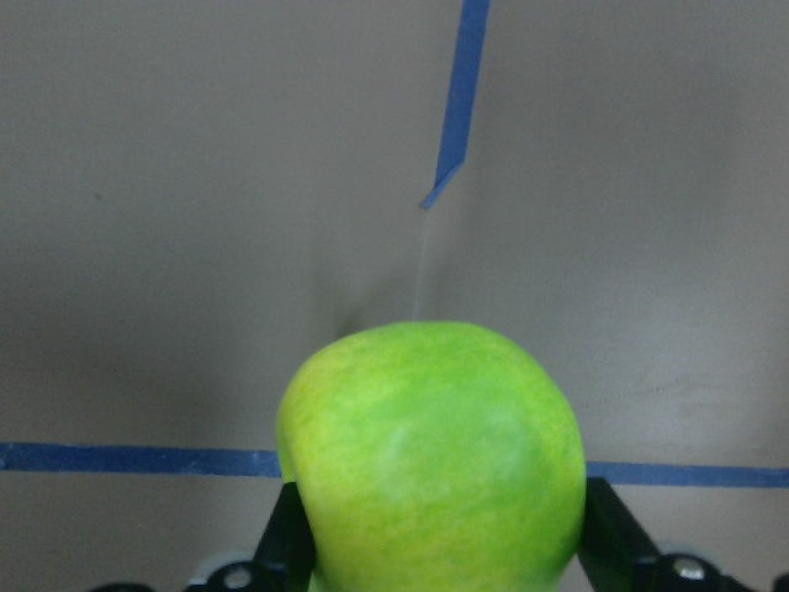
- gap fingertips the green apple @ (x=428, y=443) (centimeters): 2.4
